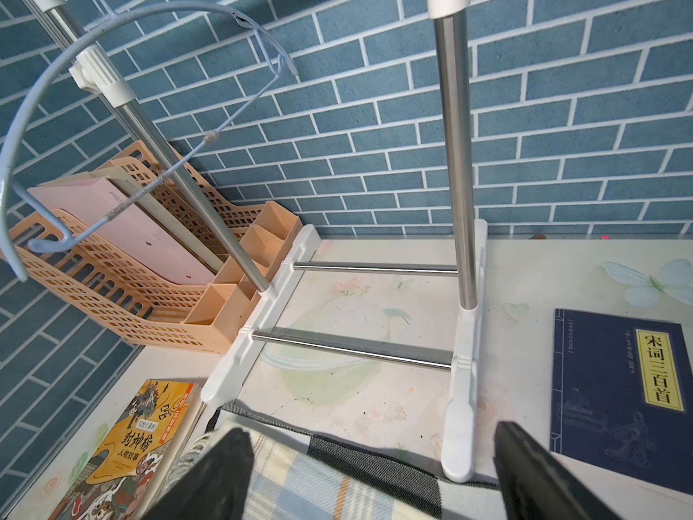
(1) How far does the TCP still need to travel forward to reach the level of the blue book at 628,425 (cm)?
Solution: 15.4 cm
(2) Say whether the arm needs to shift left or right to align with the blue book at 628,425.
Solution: right
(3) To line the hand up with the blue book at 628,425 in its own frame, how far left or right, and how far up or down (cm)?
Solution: right 28.6 cm and down 19.5 cm
